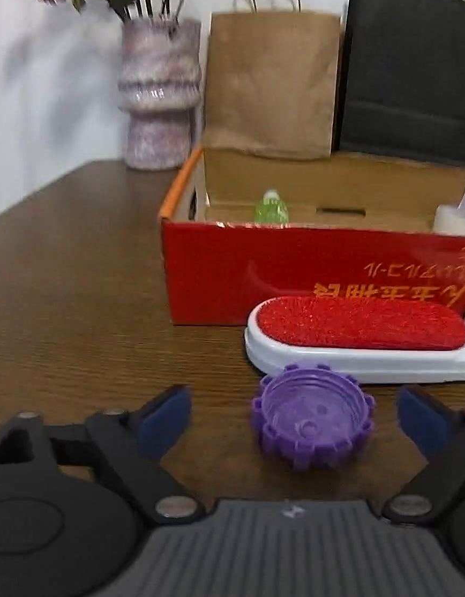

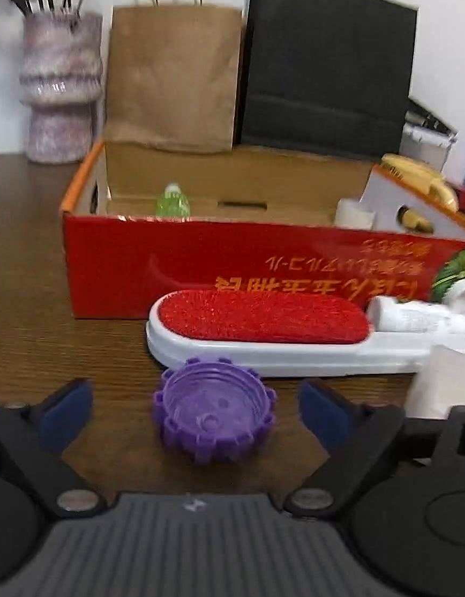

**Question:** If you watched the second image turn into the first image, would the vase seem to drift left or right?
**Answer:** right

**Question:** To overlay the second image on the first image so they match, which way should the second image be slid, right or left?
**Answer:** right

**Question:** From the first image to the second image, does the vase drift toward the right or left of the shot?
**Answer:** left

